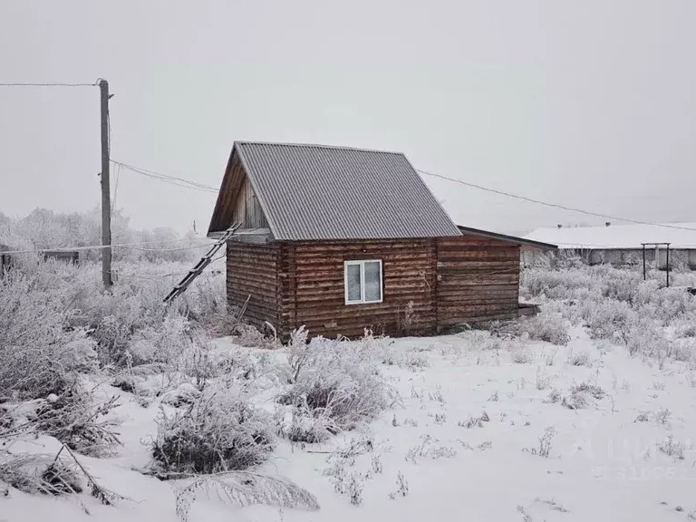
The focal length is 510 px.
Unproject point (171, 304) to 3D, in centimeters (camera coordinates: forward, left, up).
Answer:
(1362, 475, -116)

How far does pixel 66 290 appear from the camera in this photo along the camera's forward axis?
8681 mm

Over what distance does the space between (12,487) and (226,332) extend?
33.6ft

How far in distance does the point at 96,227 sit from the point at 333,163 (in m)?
37.5

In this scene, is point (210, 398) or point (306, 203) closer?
point (210, 398)

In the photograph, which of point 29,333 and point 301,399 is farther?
point 301,399

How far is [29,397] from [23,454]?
2.16m

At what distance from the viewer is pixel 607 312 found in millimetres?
15274

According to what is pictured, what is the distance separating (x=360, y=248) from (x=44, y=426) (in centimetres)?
916

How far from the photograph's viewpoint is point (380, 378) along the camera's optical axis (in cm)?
834

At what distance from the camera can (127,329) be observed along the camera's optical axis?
964cm

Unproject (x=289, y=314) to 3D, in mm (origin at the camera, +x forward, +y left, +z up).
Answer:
(12313, 1424, -1311)

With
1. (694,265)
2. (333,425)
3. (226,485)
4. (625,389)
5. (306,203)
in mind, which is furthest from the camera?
(694,265)

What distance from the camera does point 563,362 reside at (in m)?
10.6

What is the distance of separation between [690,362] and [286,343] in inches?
340

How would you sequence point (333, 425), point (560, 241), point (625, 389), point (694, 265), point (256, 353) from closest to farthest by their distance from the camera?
point (333, 425)
point (625, 389)
point (256, 353)
point (694, 265)
point (560, 241)

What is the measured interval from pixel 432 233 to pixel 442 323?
263 centimetres

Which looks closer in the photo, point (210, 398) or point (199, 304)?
point (210, 398)

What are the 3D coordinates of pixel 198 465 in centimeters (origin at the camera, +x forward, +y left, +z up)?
(493, 146, -199)

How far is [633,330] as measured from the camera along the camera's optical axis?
12995 millimetres

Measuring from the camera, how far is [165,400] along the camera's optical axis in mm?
6350

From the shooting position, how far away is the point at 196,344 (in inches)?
335

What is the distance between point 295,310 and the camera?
486 inches
